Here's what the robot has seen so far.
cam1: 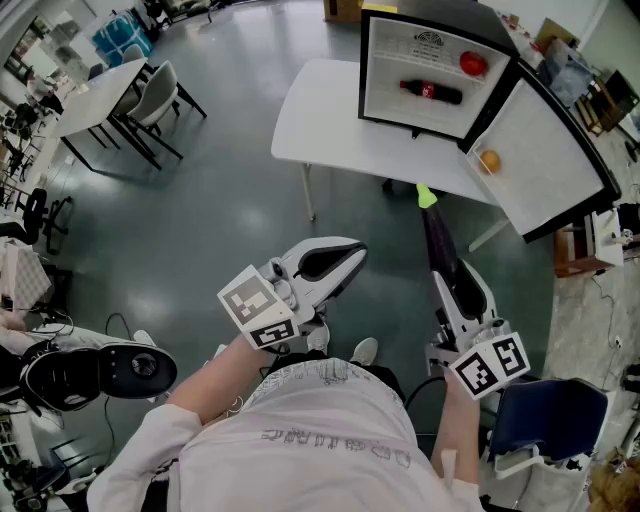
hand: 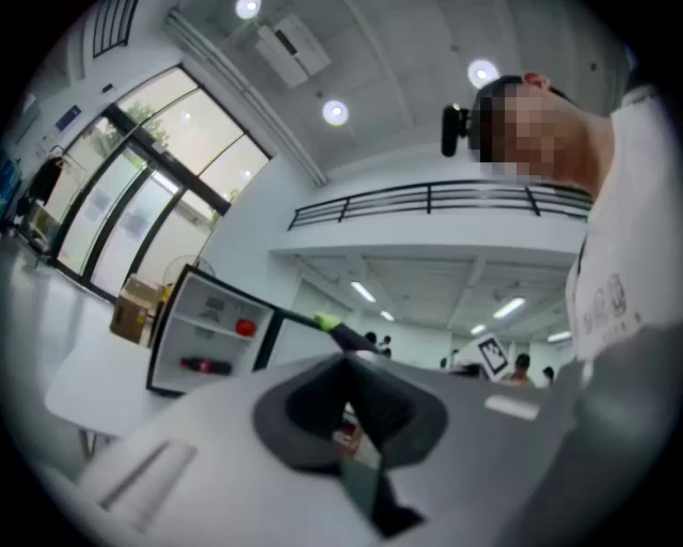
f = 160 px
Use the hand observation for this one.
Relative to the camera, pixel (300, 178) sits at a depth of 3.98 m.
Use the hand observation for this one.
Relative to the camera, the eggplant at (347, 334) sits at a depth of 0.20 m.
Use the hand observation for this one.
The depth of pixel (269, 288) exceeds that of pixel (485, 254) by 1.95 m.
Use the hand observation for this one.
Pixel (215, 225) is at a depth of 2.68 m.
